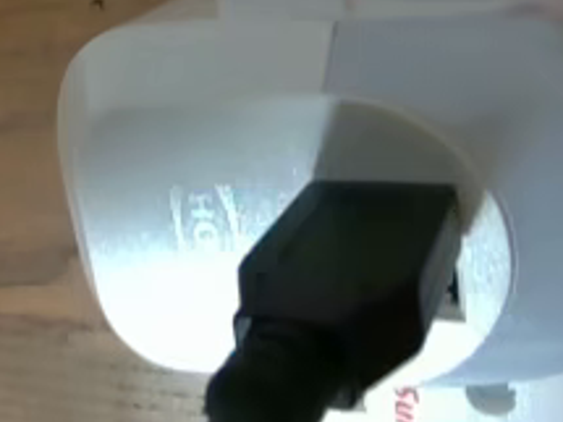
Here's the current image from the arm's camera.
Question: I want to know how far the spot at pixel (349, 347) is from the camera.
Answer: 66 millimetres

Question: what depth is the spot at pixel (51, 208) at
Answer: 183 millimetres

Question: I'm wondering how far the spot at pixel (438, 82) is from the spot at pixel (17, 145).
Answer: 116 millimetres

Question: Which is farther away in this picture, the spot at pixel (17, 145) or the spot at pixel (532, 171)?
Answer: the spot at pixel (17, 145)

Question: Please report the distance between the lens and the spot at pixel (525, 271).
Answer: 93 millimetres

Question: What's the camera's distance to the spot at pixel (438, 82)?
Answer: 90 millimetres

